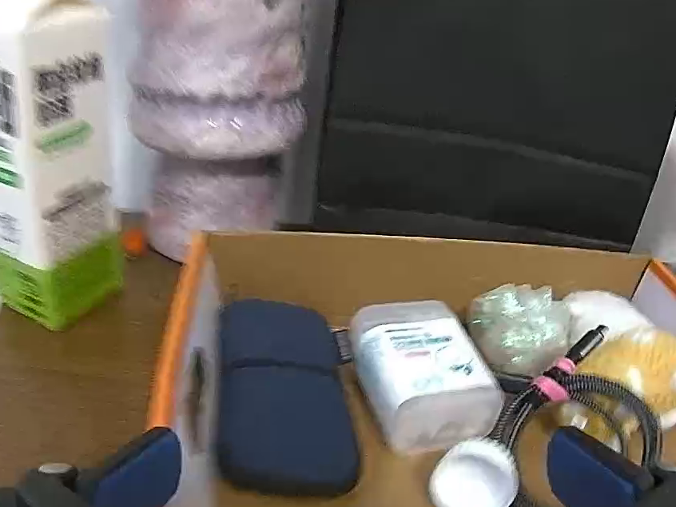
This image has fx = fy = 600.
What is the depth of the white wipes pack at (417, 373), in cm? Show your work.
Real size ~ 6.7 cm
Edges: (366, 398), (474, 347)
Size in pixels = sqrt((474 - 366)**2 + (398 - 347)**2) = 119 px
Depth = focal length * real size / size in pixels = 600 * 6.7 / 119 = 33.8 cm
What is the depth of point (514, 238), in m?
0.437
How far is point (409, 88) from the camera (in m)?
0.381
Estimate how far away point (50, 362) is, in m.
0.329
